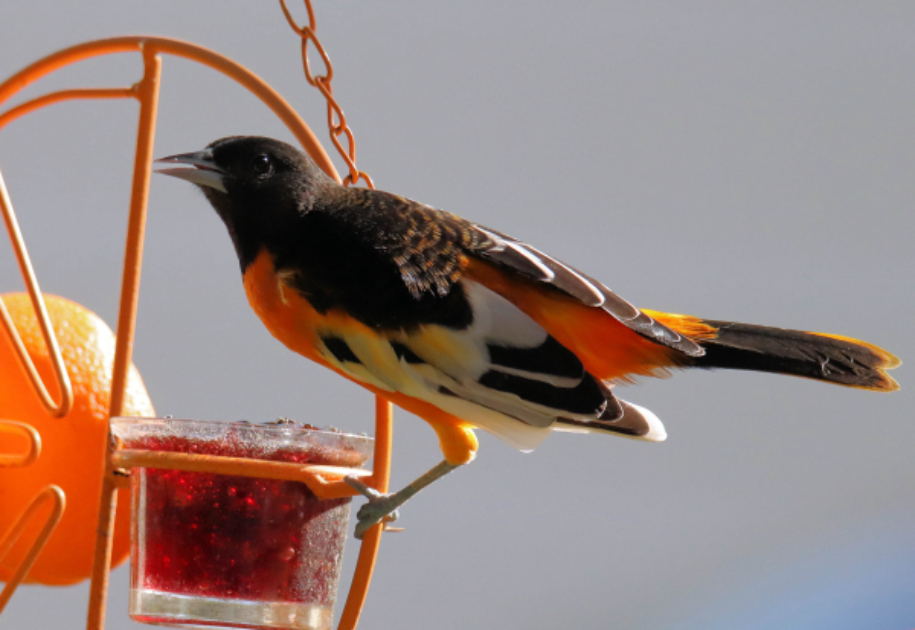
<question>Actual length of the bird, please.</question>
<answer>18.5 cm</answer>
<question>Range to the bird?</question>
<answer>36.2 cm</answer>
